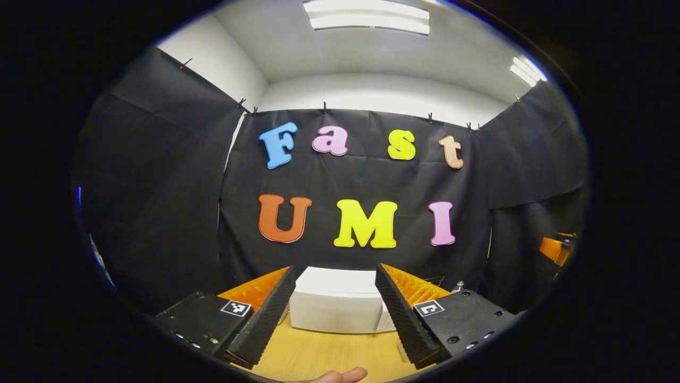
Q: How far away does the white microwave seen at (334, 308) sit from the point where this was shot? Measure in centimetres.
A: 38.6
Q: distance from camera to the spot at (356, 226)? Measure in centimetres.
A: 87.7
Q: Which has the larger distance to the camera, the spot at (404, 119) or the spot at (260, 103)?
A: spot at (260, 103)
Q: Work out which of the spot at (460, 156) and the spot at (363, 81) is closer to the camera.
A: spot at (460, 156)
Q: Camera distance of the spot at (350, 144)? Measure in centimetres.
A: 100.0
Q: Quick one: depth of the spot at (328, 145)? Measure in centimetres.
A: 100.1
